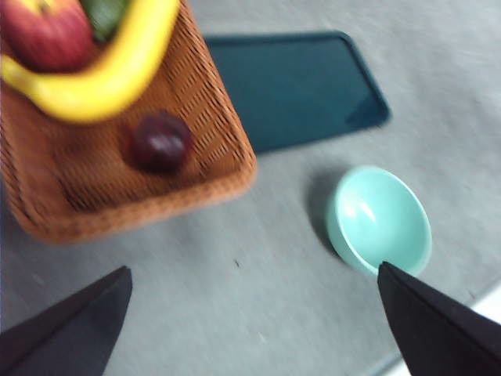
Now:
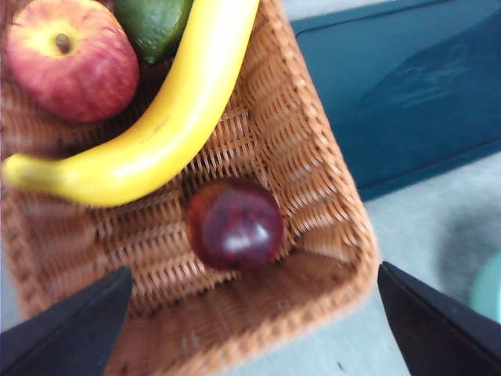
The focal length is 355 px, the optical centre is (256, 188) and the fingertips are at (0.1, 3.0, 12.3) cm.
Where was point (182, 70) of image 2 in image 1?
[122, 37]
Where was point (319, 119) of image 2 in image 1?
[217, 81]
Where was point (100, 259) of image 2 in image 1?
[56, 171]
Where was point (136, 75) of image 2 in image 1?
[90, 40]
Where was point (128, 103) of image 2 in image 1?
[82, 60]
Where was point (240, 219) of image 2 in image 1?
[162, 127]
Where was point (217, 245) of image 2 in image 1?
[145, 142]
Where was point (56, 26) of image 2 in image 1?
out of view
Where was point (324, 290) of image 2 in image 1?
[217, 177]
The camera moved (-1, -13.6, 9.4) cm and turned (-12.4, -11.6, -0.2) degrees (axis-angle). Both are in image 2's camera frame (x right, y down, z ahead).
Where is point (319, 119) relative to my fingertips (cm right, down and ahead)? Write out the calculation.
Match in image 1: (217, 81)
Lens distortion: small
Without the rotation = (217, 81) rotated by (12.4, 11.6, 0.2) degrees = (290, -10)
Parallax in y = -10 - 119 = -129 px
Pixels from centre = -10 - 188 = -198 px
Depth = (focal length * move down - pixels from centre * move ahead) / parallax = (355 * (-13.6) - (-198) * 9.4) / (-129) = (-4828 - (-1861.2)) / (-129) = -2966.8 / (-129) = 23.0 cm
Right of the camera = (x - centre x) * depth / focal length = (319 - 256) * 23.0 / 355 = 4.1 cm
Down from the camera = (y - centre y) * depth / focal length = (119 - 188) * 23.0 / 355 = -4.5 cm
Offset = (right, down, depth) - fingertips = (4.1, -4.5, 23.0) - (0.1, 3.0, 12.3) = (4.0, -7.5, 10.7) cm
Between the fingers? no
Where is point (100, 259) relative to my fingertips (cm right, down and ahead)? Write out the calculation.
Match in image 1: (56, 171)
Lens distortion: small
Without the rotation = (56, 171) rotated by (12.4, 11.6, 0.2) degrees = (138, 96)
Parallax in y = 96 - 259 = -163 px
Pixels from centre = 96 - 188 = -92 px
Depth = (focal length * move down - pixels from centre * move ahead) / parallax = (355 * (-13.6) - (-92) * 9.4) / (-163) = (-4828 - (-864.8)) / (-163) = -3963.2 / (-163) = 24.3 cm
Right of the camera = (x - centre x) * depth / focal length = (100 - 256) * 24.3 / 355 = -10.7 cm
Down from the camera = (y - centre y) * depth / focal length = (259 - 188) * 24.3 / 355 = 4.9 cm
Offset = (right, down, depth) - fingertips = (-10.7, 4.9, 24.3) - (0.1, 3.0, 12.3) = (-10.8, 1.9, 12.0) cm
Between the fingers? no
